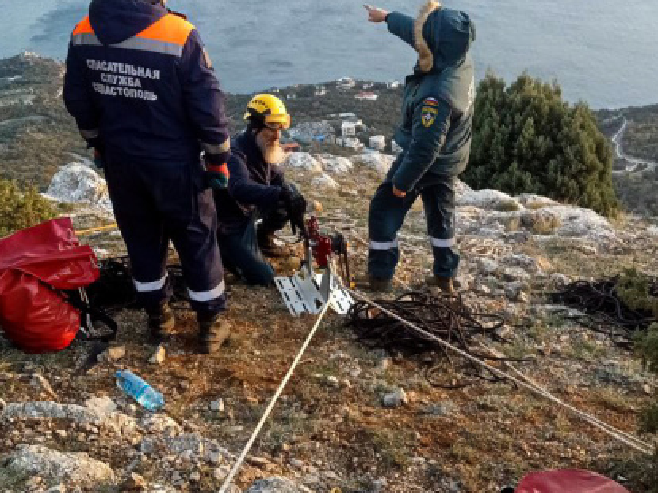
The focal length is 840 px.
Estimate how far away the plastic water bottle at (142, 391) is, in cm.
492.6
